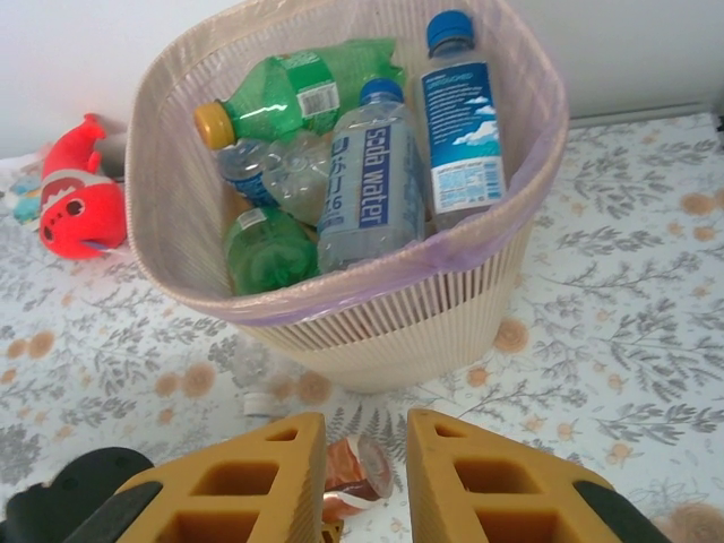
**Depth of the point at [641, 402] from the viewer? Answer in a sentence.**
From the lens, the point at [641, 402] is about 41.3 cm away.

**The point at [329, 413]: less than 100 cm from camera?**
Yes.

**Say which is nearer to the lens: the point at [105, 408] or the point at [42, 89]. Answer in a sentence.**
The point at [105, 408] and the point at [42, 89] differ in depth, and the closer of them is the point at [105, 408].

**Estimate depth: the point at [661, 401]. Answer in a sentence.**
Along the camera's viewing axis, the point at [661, 401] is 41.0 cm out.

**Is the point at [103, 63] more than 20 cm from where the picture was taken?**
Yes.

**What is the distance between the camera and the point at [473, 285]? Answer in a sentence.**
The point at [473, 285] lies at roughly 25.7 cm from the camera.

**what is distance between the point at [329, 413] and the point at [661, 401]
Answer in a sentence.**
The distance of the point at [329, 413] from the point at [661, 401] is about 32.1 cm.

